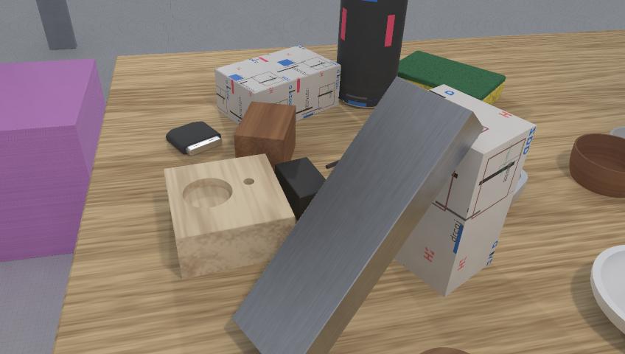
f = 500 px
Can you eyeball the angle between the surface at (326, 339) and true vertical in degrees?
0
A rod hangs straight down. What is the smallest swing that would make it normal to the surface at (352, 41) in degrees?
90
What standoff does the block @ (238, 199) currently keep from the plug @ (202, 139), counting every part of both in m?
0.065
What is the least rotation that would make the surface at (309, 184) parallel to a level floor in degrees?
0
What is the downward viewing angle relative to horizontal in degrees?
35
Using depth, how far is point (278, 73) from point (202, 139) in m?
0.101
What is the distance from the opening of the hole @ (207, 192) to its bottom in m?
0.007
